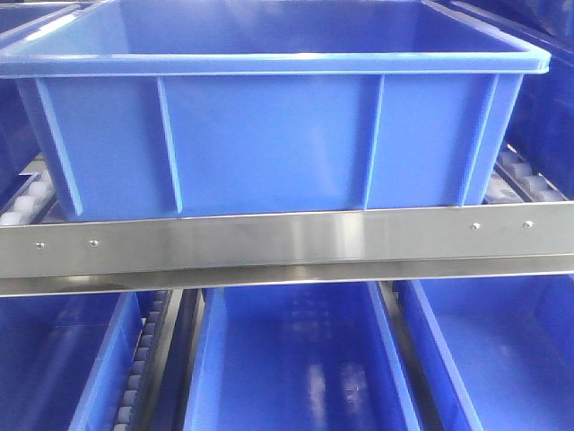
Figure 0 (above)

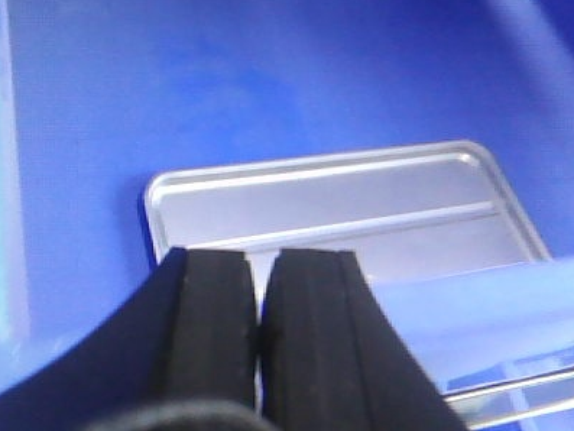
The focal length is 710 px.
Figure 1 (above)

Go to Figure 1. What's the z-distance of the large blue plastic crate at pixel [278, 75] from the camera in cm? about 48.4 centimetres
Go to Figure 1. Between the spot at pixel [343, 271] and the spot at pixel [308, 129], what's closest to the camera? the spot at pixel [343, 271]
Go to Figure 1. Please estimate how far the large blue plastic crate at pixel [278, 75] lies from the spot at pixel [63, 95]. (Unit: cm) about 14.6 centimetres
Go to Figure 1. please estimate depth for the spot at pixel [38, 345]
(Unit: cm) about 17.9 centimetres
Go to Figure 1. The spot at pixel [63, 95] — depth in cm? about 42.4 centimetres
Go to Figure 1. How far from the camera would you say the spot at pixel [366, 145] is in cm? about 46.9 centimetres
